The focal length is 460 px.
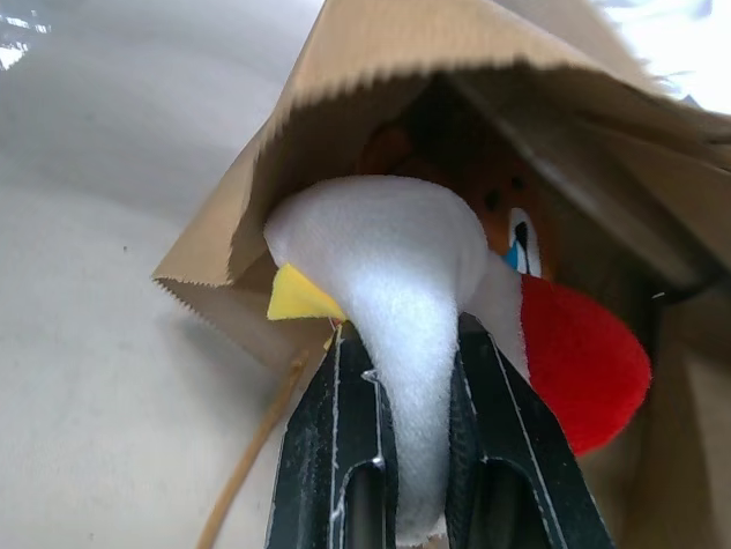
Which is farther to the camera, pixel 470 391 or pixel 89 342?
pixel 89 342

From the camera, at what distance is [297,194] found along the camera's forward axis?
0.09m

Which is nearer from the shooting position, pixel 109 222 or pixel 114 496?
pixel 114 496

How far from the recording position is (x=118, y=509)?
108mm

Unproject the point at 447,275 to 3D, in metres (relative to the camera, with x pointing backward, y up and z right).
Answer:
(-0.077, 0.000, 0.014)

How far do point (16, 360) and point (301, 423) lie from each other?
0.10 metres

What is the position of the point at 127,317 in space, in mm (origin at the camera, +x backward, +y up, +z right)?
(-136, -13, -72)

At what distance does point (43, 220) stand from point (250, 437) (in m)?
0.10

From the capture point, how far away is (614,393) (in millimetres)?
104

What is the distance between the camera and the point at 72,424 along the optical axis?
0.11 meters

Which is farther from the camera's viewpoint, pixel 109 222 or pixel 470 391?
pixel 109 222

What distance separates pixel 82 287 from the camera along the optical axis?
0.14 meters

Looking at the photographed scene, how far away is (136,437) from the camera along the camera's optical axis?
0.390 ft

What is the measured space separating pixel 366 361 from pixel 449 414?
0.01 m

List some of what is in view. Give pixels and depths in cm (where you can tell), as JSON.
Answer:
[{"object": "white toy", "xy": [393, 257], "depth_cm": 7.6}, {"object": "paper bag", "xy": [375, 56]}]

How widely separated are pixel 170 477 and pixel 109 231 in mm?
83

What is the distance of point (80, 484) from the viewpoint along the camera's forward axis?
108 mm

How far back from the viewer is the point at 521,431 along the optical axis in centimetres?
6.3
